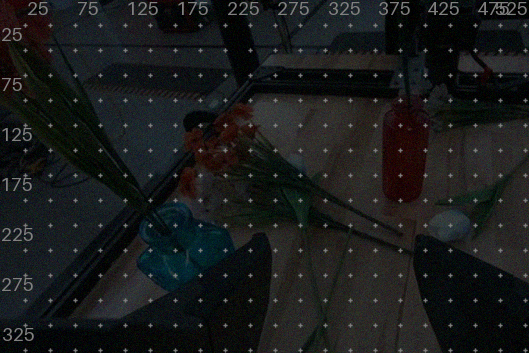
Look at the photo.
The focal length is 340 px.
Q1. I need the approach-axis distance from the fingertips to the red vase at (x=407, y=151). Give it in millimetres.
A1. Approximately 279 mm.

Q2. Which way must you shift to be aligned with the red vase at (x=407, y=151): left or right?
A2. From what I can see, right.

